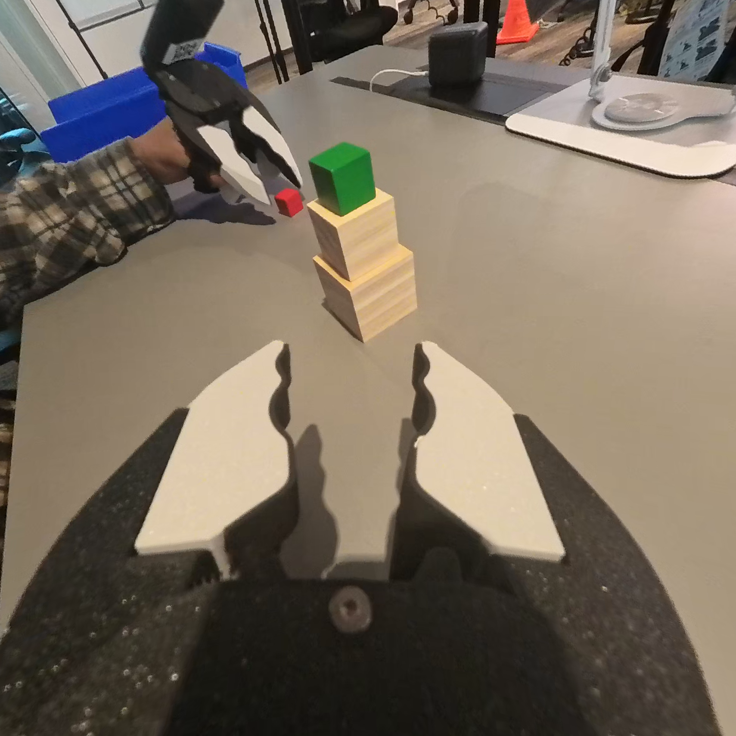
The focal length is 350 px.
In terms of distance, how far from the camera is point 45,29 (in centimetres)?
306.5

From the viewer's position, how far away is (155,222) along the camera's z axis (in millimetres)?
415

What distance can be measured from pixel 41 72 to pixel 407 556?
17.130 ft

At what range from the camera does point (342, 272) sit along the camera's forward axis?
0.726 ft

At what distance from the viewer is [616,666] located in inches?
1.91

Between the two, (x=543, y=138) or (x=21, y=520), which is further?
(x=543, y=138)

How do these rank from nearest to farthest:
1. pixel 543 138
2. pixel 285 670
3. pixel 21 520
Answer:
pixel 285 670 → pixel 21 520 → pixel 543 138

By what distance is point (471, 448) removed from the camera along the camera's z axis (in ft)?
0.27

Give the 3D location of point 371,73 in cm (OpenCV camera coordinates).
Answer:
(0.4, -55.1, 65.5)

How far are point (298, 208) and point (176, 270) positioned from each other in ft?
0.49

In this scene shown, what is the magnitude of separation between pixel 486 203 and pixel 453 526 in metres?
0.34

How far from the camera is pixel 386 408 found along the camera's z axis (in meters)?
0.22

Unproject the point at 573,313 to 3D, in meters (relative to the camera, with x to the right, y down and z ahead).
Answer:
(0.138, -0.037, 0.241)

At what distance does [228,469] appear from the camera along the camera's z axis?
0.240 feet

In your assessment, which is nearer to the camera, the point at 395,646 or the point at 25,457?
the point at 395,646

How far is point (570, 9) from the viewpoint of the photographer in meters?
3.22

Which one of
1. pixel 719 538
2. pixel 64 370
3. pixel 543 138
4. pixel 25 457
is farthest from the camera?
pixel 543 138

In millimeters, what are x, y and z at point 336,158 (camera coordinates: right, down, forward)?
(-17, -110, 183)

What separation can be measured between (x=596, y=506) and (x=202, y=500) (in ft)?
0.26

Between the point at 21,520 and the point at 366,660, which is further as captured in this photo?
the point at 21,520

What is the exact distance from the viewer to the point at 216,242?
38.4 centimetres

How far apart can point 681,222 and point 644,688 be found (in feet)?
1.12

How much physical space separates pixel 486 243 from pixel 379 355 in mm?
145
